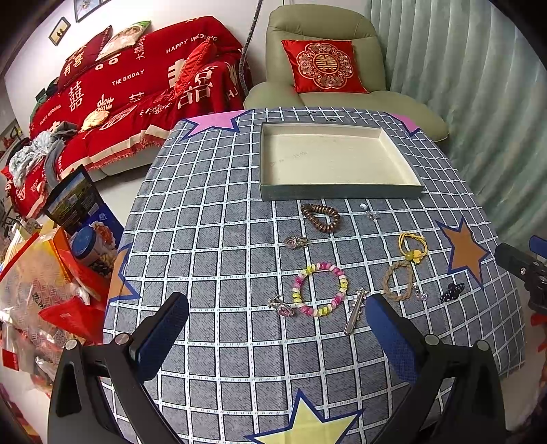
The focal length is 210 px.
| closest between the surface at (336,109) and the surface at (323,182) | The surface at (323,182) |
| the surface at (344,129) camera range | 0.427 m |
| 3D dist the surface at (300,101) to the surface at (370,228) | 0.749 m |
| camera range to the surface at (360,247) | 0.279 m |
